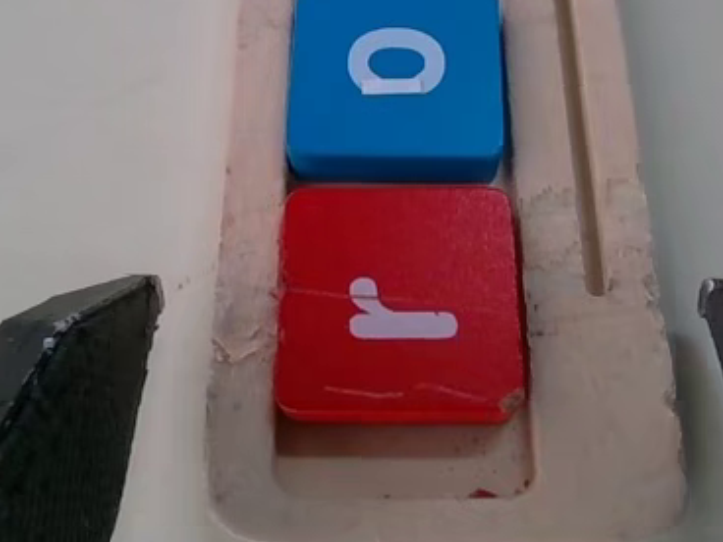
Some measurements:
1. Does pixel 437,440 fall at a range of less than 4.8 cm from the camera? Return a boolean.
false
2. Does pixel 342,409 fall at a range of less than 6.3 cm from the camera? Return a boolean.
false
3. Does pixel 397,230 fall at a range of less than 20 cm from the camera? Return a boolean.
true
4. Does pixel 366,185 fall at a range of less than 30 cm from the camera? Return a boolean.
true
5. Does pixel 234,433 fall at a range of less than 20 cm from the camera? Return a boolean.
true
